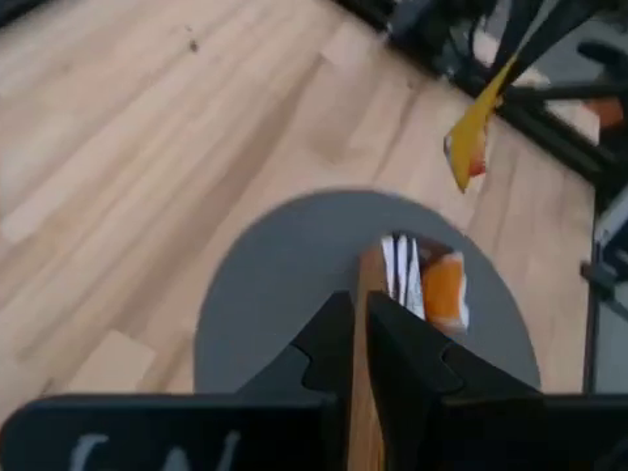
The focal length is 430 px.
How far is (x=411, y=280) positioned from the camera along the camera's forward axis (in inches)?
14.53

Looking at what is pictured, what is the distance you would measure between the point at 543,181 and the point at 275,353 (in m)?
0.493

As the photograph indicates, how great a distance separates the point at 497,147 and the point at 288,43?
333 millimetres

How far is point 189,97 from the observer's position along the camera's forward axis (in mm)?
454

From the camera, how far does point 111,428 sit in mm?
34

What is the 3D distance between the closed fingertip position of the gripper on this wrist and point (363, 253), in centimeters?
33.9

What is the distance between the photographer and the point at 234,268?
0.389 metres

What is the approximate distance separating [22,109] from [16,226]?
0.384ft

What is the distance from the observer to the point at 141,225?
0.378 m

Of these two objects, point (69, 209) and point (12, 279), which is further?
point (69, 209)

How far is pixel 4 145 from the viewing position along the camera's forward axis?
0.363m

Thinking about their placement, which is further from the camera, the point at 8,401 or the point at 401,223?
the point at 401,223

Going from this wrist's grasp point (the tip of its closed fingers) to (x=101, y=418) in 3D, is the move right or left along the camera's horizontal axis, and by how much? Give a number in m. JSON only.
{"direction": "left", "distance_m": 0.029}

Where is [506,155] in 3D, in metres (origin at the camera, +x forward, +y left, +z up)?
(0.618, -0.285, 0.119)

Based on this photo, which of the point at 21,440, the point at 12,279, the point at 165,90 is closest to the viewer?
the point at 21,440

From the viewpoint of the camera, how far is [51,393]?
0.310m

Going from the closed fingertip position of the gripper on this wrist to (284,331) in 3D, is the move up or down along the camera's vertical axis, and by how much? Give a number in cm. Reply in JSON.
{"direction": "down", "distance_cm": 6.6}

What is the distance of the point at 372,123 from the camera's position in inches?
21.30

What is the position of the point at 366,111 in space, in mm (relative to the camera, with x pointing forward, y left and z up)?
(547, -69, 160)

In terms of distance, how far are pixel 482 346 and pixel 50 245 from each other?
0.426m

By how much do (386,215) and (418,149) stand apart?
126 millimetres

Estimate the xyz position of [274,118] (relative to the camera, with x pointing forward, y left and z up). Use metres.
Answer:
(0.484, 0.045, 0.133)

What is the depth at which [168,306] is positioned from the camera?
0.356 m

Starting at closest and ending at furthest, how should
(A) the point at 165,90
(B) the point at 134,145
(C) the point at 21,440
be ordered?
(C) the point at 21,440
(B) the point at 134,145
(A) the point at 165,90

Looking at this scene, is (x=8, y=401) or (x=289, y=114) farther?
(x=289, y=114)

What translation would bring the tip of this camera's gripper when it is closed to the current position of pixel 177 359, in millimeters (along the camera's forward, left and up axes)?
(233, 122, -80)

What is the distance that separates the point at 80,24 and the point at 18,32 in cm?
5.7
